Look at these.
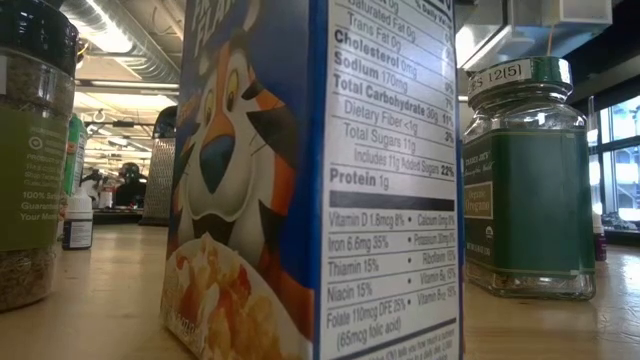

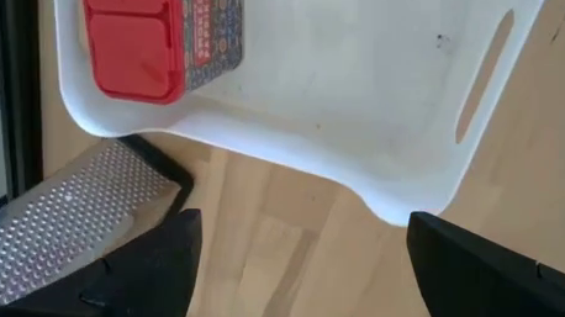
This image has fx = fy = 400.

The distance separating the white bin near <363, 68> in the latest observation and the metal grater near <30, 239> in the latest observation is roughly 20.5 centimeters.
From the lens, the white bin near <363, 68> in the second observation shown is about 23.7 centimeters away.
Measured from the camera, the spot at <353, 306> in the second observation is 31.3 centimeters away.
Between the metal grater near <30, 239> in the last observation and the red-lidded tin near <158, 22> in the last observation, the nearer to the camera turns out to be the red-lidded tin.
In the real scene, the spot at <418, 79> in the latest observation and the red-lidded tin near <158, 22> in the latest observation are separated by 14.7 centimeters, point to point.
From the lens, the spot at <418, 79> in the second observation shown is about 23.2 centimeters away.
